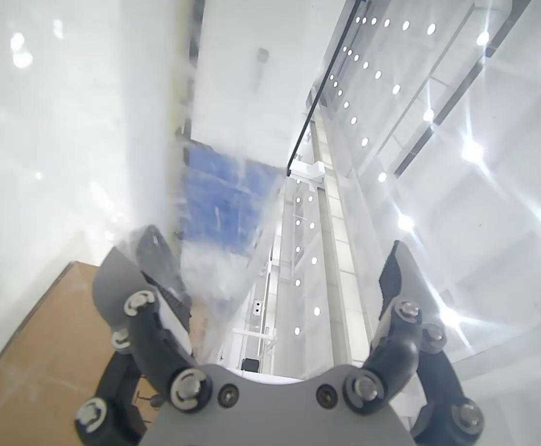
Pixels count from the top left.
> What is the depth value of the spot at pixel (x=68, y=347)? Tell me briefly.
The depth of the spot at pixel (x=68, y=347) is 8.0 in.
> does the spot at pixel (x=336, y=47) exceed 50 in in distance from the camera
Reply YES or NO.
YES
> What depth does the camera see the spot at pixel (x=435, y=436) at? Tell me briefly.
The spot at pixel (x=435, y=436) sits 2.1 in from the camera.
